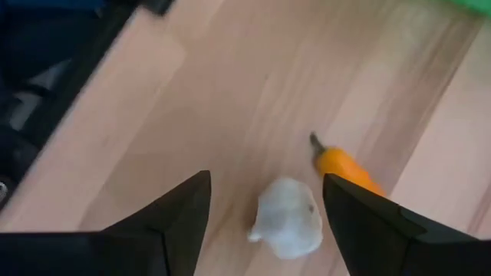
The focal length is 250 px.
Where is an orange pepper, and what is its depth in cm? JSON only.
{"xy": [334, 162], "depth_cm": 12.7}
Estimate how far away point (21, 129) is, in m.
0.145
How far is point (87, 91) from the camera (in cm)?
15.0
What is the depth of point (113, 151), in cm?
14.4
